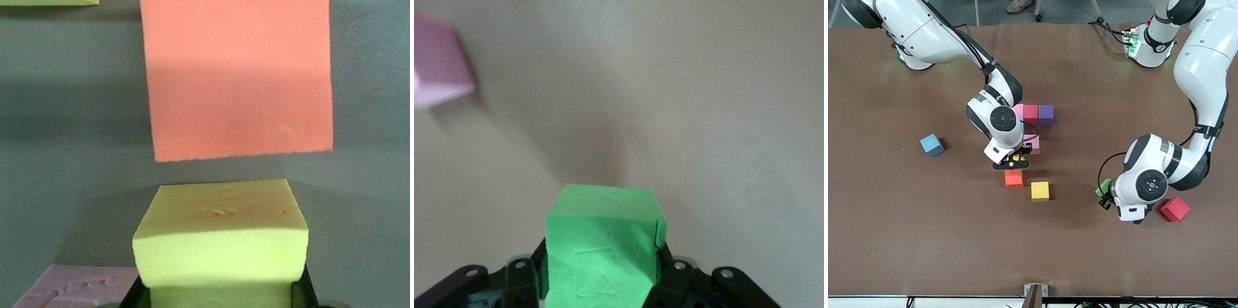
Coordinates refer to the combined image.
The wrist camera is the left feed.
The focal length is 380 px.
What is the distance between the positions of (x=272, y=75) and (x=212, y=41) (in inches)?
0.85

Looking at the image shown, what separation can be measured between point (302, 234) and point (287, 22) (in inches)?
2.77

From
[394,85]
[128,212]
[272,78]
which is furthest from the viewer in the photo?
[128,212]

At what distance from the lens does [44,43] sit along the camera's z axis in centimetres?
18.4

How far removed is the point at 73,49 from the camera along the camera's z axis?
0.182 metres

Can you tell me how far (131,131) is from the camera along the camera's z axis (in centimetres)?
18.5

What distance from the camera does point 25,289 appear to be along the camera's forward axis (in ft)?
0.700

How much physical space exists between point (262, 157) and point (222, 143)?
65 millimetres

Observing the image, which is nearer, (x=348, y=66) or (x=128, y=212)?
(x=348, y=66)

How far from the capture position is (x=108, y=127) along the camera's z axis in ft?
0.611

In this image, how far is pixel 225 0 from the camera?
0.376 feet

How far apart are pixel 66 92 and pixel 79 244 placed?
0.253 feet

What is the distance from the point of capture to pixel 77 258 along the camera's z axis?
0.670 ft

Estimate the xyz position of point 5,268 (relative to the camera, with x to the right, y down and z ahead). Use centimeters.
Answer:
(-10.4, 6.0, 21.2)

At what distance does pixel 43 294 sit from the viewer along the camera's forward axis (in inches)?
7.38

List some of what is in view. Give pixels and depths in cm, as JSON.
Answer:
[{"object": "yellow block", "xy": [219, 244], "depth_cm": 13.0}, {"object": "orange block", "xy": [236, 58], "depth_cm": 11.7}]

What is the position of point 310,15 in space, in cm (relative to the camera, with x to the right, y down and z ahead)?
(3.2, -4.3, 11.2)

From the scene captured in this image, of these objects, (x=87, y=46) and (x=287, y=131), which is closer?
(x=287, y=131)
